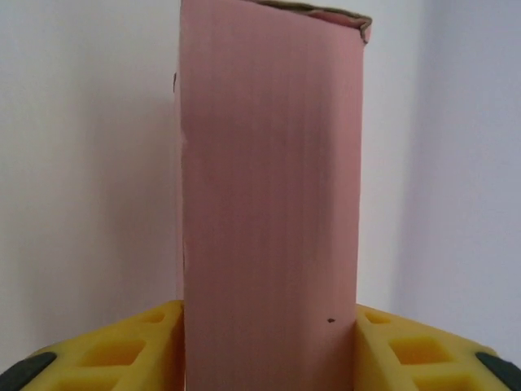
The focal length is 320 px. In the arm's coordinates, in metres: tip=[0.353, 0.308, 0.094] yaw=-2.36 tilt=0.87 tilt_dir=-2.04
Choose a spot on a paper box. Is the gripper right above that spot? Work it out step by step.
Paper box: at (269, 204)
Spot straight below the gripper: (135, 250)
Offset right in the image ≈ -0.012 m, ignoring height (the point only appears right of the landing spot because of the viewpoint)
Offset up in the image ≈ 0.037 m
Image right, in the arm's axes = (cos(yaw), sin(yaw)) = (cos(-2.36), sin(-2.36)) = (-0.710, -0.704)
Image up, in the arm's axes = (-sin(yaw), cos(yaw)) = (0.704, -0.710)
Move = offset right * image right + offset up * image up = -0.012 * (-0.710, -0.704) + 0.037 * (0.704, -0.710) = (0.035, -0.018) m
Target = tip + move = (0.353, 0.308) + (0.035, -0.018) = (0.388, 0.290) m
Length of the move = sqrt(0.035^2 + (-0.018)^2) = 0.039 m
Lined up (within 0.02 m)? 0.039 >= 0.02, so no
